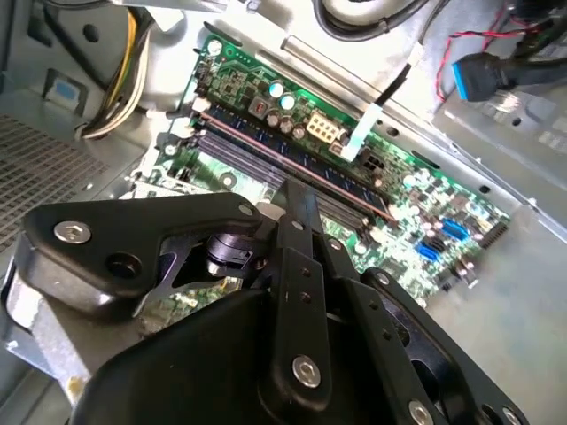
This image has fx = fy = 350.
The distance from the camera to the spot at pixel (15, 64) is 22.3 centimetres.
